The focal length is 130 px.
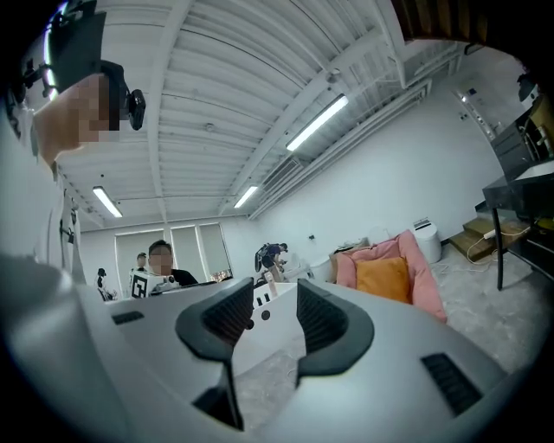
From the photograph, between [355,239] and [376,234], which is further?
[355,239]

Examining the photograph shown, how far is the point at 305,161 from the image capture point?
120.70 inches

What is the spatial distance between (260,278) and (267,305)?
3.312 m

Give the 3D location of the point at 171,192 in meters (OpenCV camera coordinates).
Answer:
(-2.363, -0.560, 2.479)

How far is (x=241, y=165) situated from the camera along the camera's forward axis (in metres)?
2.602

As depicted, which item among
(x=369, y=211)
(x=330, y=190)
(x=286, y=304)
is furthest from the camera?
(x=330, y=190)

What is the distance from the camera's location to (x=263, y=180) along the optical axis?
308.6 centimetres

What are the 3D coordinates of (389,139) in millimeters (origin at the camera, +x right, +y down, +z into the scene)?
(2209, -1520, 1860)

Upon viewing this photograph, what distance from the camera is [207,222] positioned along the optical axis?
423.0 cm

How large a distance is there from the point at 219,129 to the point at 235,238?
3665 millimetres

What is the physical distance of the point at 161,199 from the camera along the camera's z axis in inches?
92.75

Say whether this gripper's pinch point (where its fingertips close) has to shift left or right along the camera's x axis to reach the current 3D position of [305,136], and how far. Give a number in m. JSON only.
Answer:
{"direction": "right", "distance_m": 0.472}

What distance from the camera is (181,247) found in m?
3.492

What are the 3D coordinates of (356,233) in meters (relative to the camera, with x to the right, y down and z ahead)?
(1.733, 0.346, 2.572)

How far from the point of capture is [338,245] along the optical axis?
9.527ft

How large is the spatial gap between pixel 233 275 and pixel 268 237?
185.1 centimetres

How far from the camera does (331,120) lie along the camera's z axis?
201.4cm

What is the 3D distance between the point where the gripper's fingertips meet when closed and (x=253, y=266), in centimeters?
480.8

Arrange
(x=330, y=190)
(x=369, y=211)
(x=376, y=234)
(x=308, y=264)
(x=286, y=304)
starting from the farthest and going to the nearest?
1. (x=308, y=264)
2. (x=330, y=190)
3. (x=369, y=211)
4. (x=376, y=234)
5. (x=286, y=304)

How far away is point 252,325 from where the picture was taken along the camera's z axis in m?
1.043

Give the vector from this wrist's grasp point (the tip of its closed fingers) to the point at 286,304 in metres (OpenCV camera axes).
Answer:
(0.129, 0.942, 1.228)

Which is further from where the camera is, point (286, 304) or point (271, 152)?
point (271, 152)

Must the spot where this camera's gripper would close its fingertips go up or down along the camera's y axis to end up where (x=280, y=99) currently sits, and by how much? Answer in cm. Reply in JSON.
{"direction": "up", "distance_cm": 170.1}

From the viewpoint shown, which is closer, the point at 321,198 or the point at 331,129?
the point at 331,129

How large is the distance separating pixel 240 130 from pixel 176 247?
147.85 inches

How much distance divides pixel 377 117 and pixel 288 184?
2442mm

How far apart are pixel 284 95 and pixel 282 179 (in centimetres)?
195.6
